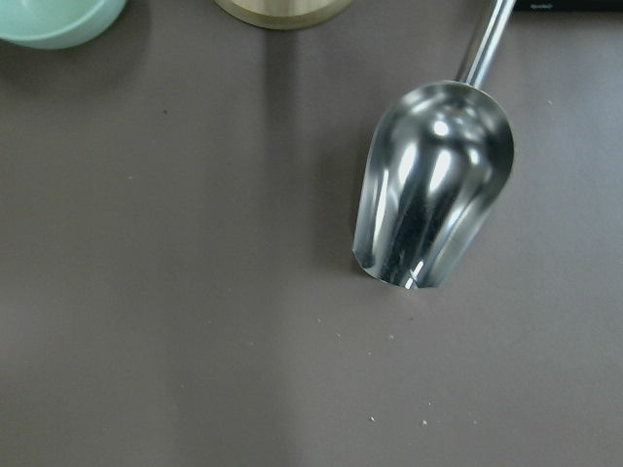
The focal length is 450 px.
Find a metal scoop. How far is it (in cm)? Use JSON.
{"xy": [440, 158], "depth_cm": 32.6}
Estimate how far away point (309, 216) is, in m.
0.349
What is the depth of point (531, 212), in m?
0.350
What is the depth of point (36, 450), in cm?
34.1
